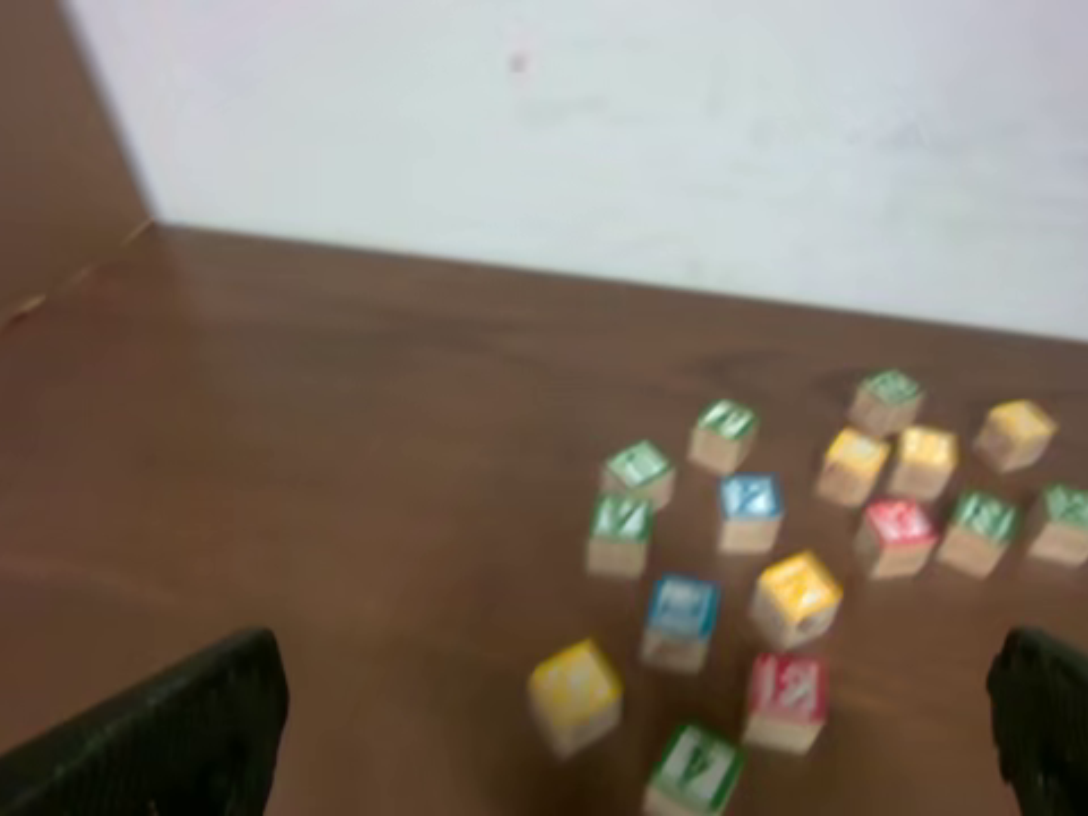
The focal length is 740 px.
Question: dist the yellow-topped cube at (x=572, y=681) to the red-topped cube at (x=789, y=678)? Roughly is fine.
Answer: 4 in

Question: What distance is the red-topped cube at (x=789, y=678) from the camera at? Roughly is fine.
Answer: 13 in

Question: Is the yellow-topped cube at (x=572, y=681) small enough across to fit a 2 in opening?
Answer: yep

